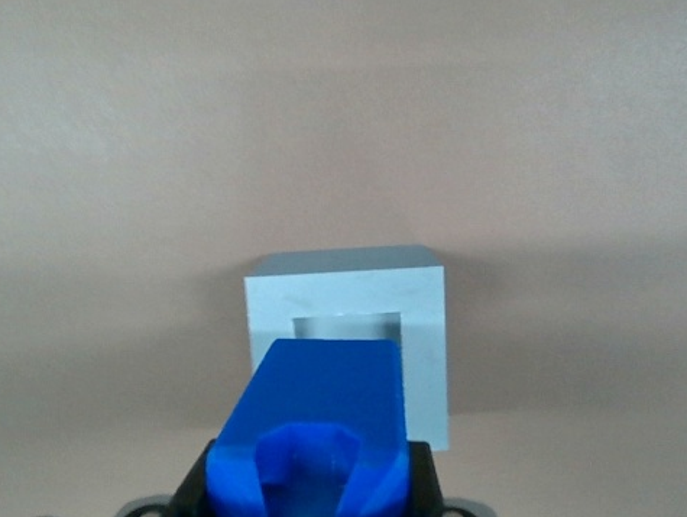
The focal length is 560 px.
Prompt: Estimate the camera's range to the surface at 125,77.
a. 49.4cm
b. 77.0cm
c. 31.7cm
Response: c

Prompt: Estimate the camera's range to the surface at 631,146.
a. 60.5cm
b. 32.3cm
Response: b

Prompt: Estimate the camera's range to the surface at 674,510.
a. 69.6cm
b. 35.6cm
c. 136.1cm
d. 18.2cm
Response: b

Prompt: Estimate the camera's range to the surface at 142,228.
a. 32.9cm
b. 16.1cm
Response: a

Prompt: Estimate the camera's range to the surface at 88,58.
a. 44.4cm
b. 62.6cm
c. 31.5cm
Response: c

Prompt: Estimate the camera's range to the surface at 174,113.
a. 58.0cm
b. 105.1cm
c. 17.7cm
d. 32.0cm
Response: d

